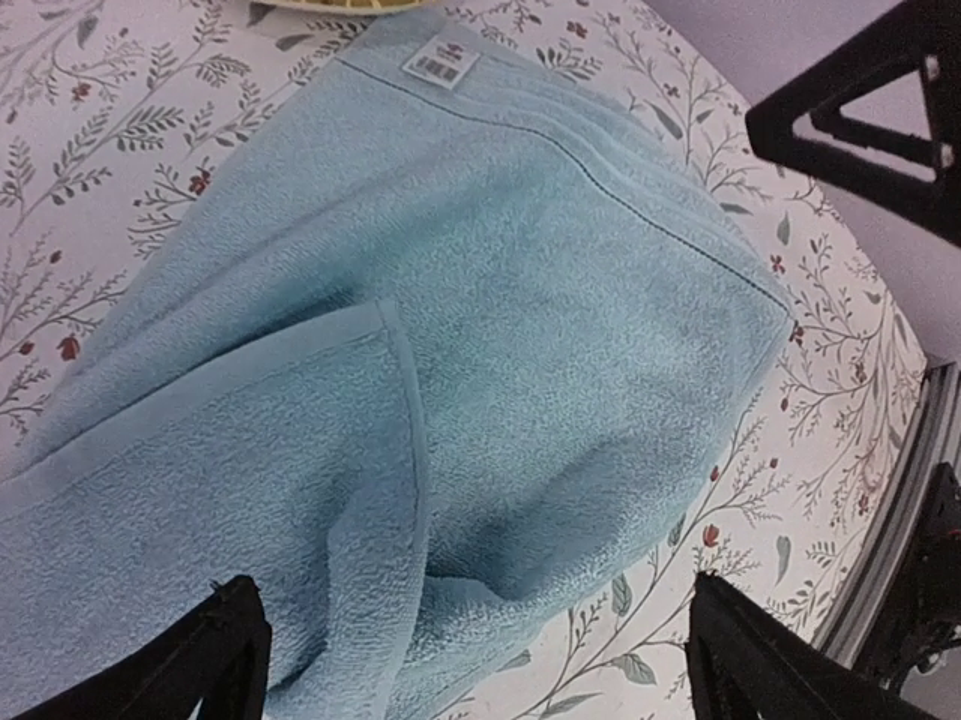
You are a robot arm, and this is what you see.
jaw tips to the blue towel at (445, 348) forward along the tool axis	132 mm
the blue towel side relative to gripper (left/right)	left
